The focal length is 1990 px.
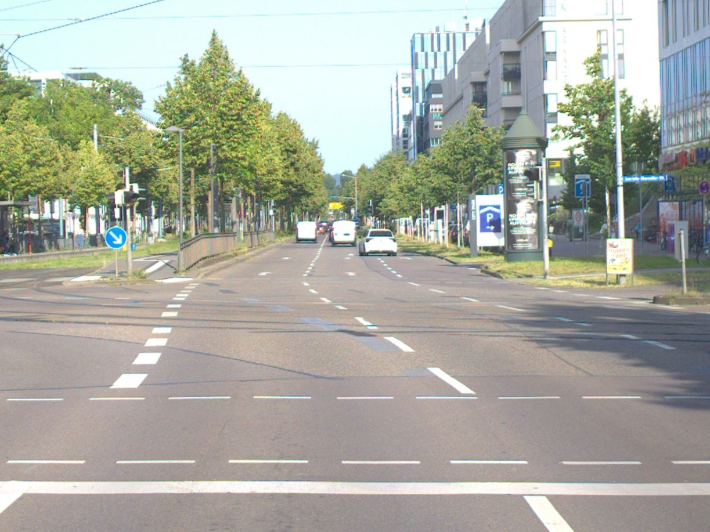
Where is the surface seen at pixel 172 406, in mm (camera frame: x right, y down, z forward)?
(-1524, 1167, 16601)

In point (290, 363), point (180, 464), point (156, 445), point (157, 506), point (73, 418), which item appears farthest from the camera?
point (290, 363)

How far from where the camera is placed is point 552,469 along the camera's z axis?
40.9 feet

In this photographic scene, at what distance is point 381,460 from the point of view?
13.0m

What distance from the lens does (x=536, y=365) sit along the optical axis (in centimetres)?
2069

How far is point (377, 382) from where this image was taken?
1874cm

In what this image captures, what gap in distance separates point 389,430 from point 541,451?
1.54 metres

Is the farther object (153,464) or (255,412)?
(255,412)

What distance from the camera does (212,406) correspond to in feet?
54.3

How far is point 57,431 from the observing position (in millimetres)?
14726

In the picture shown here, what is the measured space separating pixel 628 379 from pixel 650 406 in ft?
8.02

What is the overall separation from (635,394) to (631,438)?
3543 mm

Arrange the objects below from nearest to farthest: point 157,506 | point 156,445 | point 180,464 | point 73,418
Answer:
1. point 157,506
2. point 180,464
3. point 156,445
4. point 73,418

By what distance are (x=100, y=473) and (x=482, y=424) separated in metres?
3.81

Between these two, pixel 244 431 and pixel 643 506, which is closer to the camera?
pixel 643 506

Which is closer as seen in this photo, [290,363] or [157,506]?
[157,506]

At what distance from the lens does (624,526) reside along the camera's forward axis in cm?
1032

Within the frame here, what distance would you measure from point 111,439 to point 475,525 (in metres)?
4.65

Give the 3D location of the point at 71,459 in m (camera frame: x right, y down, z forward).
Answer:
(-1.87, 1.26, 13.07)

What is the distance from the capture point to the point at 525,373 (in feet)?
65.2

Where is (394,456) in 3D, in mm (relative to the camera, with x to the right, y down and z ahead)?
(261, 1259, 13242)

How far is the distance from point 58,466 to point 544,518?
3.61 meters

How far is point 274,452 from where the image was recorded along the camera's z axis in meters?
13.4
